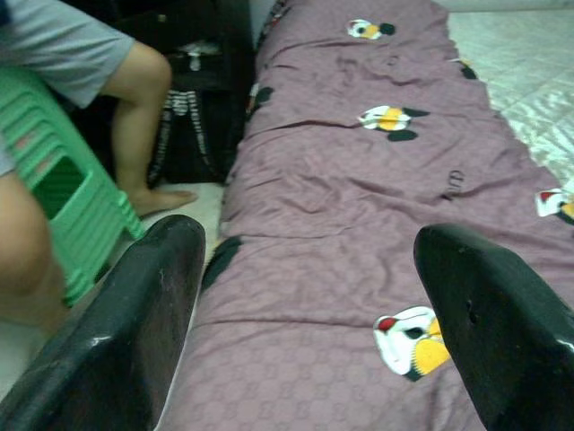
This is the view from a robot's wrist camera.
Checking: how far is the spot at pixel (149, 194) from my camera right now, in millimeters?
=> 1045 mm.
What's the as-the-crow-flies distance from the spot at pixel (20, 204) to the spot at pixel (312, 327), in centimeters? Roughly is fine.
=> 43 cm.
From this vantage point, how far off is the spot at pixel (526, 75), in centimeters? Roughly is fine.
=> 86 cm.
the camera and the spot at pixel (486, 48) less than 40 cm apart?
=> No.
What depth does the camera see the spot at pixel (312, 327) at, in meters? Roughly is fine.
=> 0.38 m.
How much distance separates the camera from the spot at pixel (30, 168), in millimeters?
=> 712 mm.
